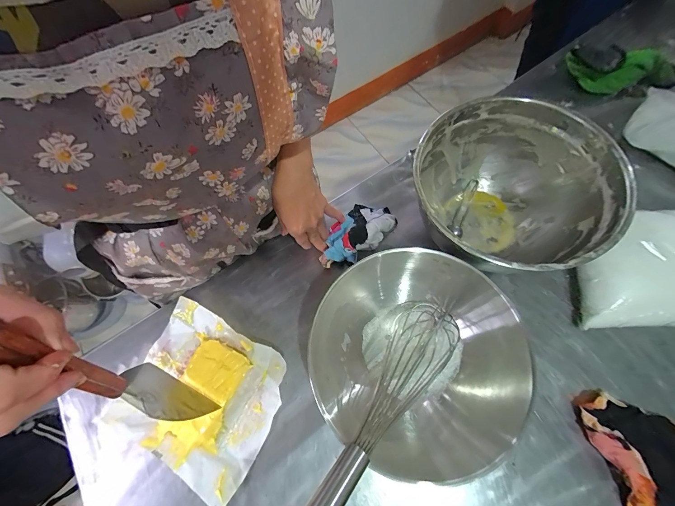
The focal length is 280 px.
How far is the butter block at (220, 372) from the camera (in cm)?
39.6
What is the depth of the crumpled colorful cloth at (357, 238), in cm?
44.8
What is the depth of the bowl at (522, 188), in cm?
41.7
